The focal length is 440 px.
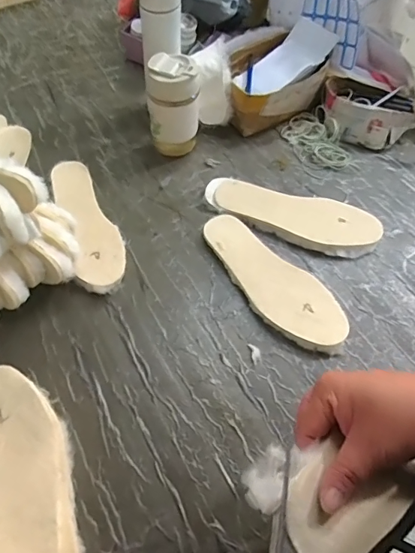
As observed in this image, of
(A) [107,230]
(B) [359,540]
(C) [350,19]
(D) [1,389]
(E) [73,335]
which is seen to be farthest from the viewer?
(C) [350,19]

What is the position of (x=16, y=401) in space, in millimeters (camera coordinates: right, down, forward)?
(-204, 132, 452)

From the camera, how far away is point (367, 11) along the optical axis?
2.702ft

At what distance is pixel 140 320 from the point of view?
0.593 m

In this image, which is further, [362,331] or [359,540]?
[362,331]

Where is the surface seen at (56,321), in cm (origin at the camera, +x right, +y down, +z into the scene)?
(-20.8, 6.2, 58.7)

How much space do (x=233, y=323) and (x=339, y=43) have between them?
0.553 m

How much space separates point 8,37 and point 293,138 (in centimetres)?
66.1

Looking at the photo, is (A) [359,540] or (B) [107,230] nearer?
(A) [359,540]

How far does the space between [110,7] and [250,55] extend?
41.0cm

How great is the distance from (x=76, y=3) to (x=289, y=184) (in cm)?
69.6

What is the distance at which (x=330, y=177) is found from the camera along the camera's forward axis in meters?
0.752

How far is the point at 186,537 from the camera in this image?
463 mm

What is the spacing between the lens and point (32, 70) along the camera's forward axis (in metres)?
0.871

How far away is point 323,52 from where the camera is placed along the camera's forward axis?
2.618 ft

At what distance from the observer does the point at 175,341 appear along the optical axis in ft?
1.907

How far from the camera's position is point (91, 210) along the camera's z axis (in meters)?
0.667

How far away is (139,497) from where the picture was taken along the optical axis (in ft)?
1.585

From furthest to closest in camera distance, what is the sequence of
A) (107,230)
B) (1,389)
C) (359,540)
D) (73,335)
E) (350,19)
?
(350,19), (107,230), (73,335), (1,389), (359,540)

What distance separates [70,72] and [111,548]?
0.841m

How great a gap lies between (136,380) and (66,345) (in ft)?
0.356

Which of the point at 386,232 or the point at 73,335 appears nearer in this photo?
the point at 73,335

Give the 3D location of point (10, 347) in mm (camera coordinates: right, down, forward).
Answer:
(-262, 94, 561)
